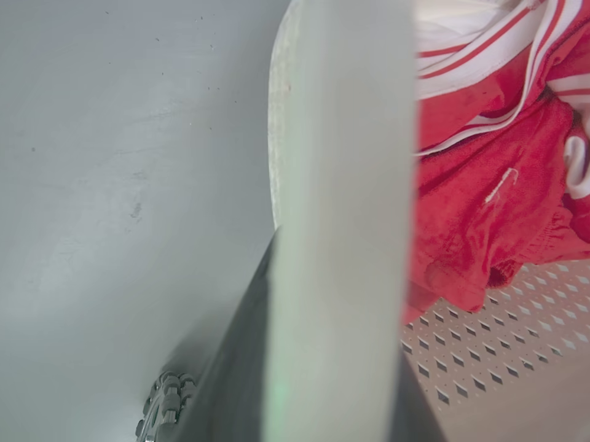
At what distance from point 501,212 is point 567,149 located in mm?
54

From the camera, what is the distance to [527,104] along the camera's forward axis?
0.533ft

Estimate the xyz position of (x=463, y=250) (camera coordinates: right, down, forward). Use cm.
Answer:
(10.4, 1.8, 18.0)

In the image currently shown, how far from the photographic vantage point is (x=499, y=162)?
6.67 inches

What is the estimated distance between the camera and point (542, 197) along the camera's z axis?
0.17m

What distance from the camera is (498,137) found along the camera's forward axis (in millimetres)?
168

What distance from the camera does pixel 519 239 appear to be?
0.18 m

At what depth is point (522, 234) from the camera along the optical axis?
0.18 metres

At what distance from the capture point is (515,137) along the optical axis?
6.56 inches

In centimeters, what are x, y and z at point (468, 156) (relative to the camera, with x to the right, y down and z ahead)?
(10.3, -3.9, 17.1)

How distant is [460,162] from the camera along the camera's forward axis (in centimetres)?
17.1

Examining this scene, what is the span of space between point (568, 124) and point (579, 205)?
5.1 cm
